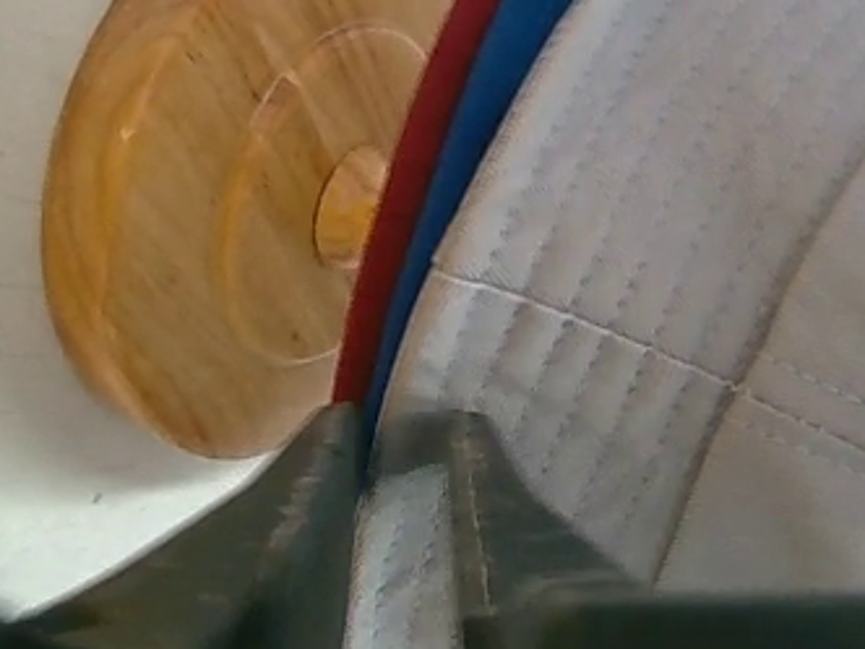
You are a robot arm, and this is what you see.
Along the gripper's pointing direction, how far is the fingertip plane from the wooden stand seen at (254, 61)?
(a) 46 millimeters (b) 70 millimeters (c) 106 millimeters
c
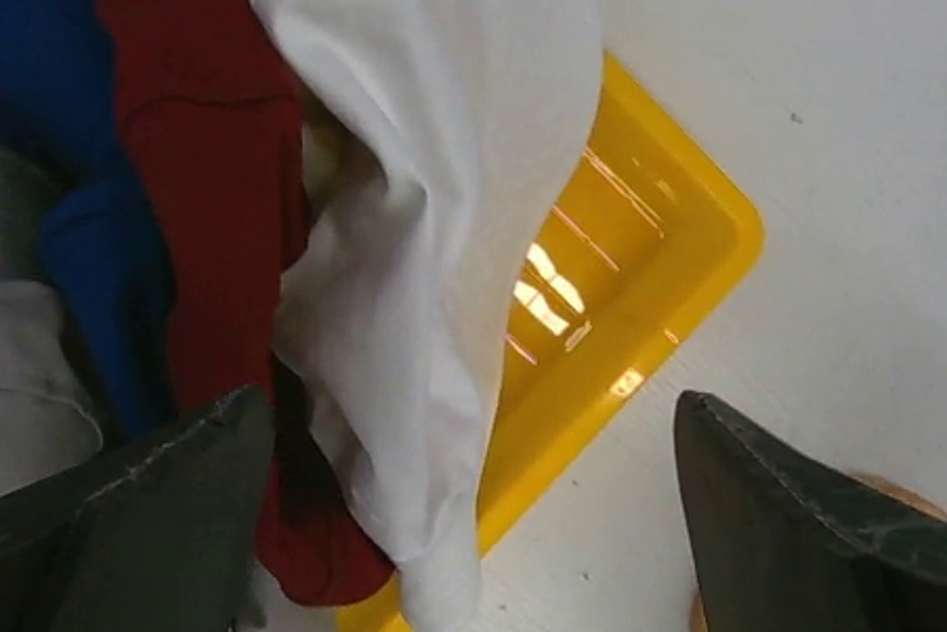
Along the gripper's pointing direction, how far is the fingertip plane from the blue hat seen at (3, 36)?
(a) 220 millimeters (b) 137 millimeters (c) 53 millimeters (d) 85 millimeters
b
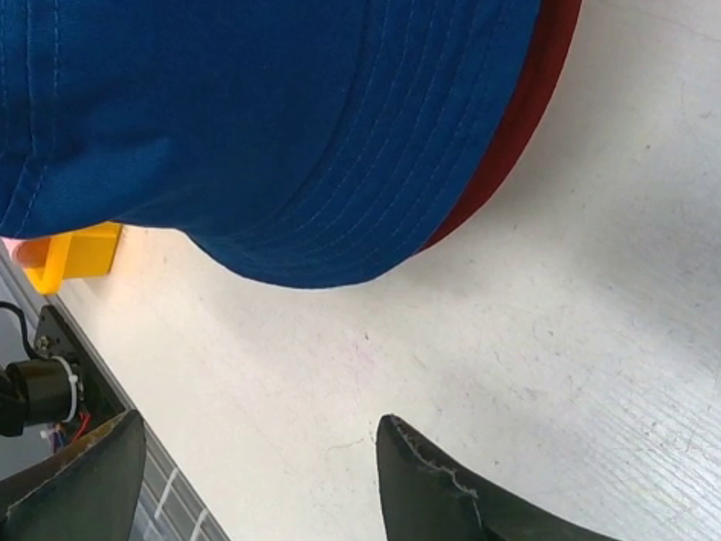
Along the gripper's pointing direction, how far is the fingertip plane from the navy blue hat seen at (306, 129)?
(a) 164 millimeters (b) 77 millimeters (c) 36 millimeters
b
